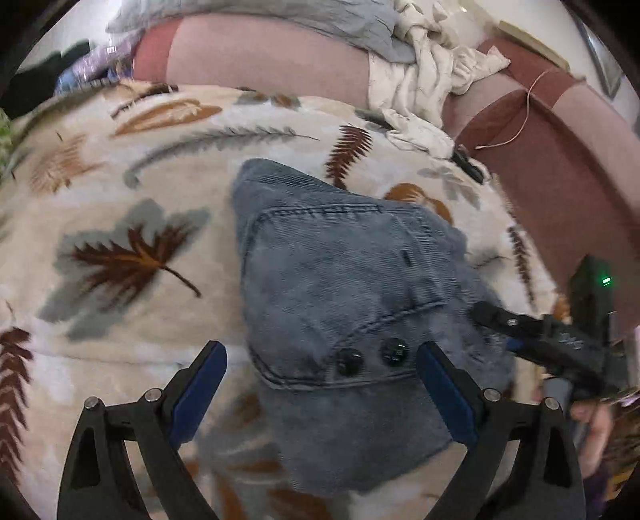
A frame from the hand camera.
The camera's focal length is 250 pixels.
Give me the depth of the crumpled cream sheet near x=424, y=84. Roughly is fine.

0.39 metres

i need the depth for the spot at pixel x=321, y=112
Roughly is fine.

0.39 metres

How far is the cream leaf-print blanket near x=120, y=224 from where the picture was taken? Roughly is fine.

0.16 metres

